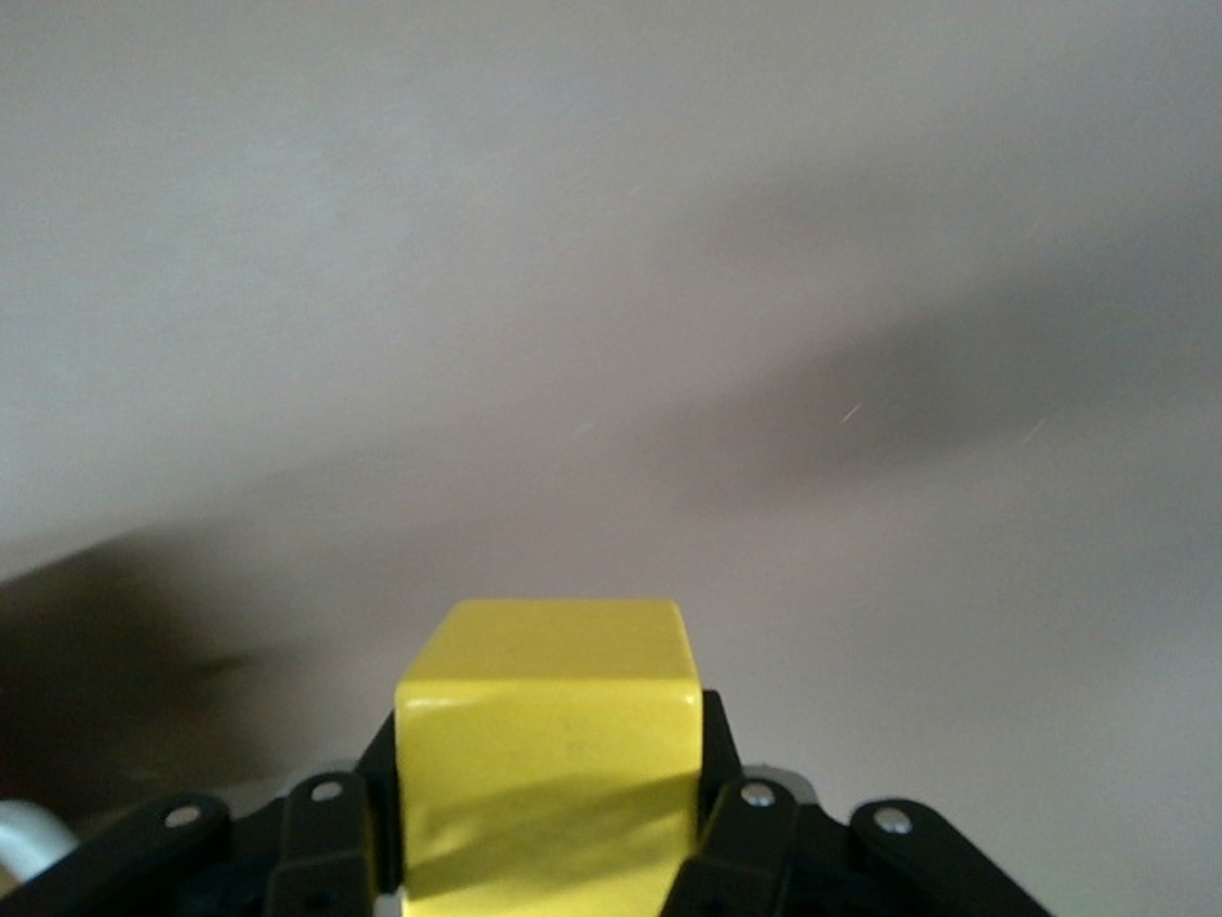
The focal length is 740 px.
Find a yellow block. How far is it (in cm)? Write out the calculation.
Location: (548, 715)
Opposite edges: (398, 758), (699, 758)
Size in pixels = 699 − 398 = 301 px
True size ≈ 4.9 cm
Depth = focal length × true size / size in pixels = 740 × 4.9 / 301 = 12.0 cm
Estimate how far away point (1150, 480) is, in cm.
36.0
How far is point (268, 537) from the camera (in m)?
0.406
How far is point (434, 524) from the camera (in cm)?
39.5
